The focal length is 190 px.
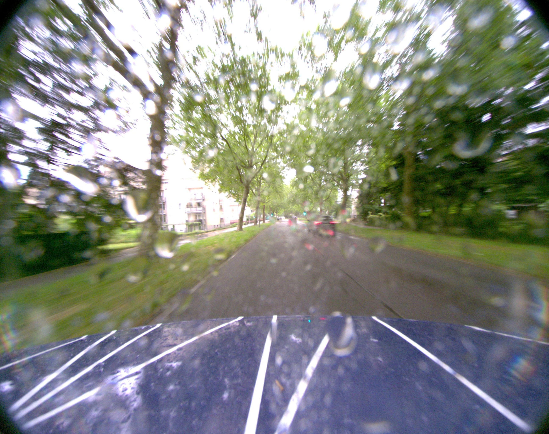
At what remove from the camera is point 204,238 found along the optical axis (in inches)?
677

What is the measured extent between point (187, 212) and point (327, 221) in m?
35.2

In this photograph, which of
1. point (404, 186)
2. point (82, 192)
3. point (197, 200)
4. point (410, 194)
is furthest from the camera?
point (197, 200)

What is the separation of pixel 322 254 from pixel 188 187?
4054 centimetres

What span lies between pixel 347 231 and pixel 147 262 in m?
14.8

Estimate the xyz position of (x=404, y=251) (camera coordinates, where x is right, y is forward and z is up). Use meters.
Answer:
(5.55, 8.31, -1.39)

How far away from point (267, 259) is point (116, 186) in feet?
41.2

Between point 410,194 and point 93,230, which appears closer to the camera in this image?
point 93,230

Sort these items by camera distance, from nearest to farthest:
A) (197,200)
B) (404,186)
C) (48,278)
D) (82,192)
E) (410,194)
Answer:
(48,278) < (82,192) < (410,194) < (404,186) < (197,200)

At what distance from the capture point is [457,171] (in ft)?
40.5

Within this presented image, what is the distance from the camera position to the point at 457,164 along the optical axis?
13959 mm

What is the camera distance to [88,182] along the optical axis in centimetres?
1226

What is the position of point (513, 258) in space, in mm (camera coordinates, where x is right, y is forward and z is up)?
(7031, 5685, -1144)

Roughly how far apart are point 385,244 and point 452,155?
845 centimetres

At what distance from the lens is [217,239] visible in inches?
624

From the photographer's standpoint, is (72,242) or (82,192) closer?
(72,242)

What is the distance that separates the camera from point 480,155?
13170mm

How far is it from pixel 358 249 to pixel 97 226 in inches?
583

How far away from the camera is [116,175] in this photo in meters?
12.1

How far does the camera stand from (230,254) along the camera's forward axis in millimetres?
8491

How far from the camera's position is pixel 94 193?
1085 centimetres

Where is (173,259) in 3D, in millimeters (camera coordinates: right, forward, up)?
(-4017, 7617, -1609)

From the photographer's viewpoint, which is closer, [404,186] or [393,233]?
[393,233]
